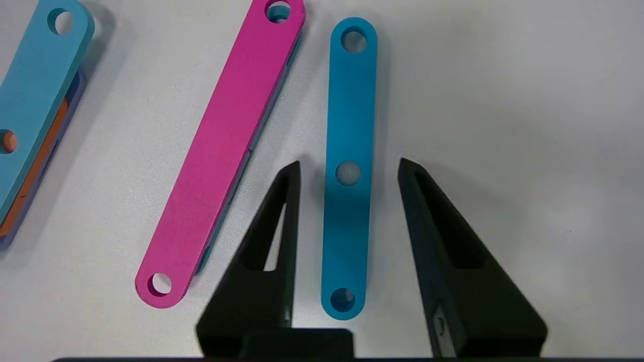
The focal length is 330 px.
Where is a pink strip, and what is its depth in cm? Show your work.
Pixel: (221, 151)
Opposite edges: (193, 139), (246, 161)
Size in pixels = √((246 − 193)² + (161 − 139)²) = 57 px
True size ≈ 2.1 cm
Depth = focal length × true size / size in pixels = 330 × 2.1 / 57 = 12.2 cm
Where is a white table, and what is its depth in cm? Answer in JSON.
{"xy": [503, 125], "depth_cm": 13.1}
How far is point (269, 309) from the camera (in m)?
0.082
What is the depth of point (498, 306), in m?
0.080
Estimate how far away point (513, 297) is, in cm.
8.2
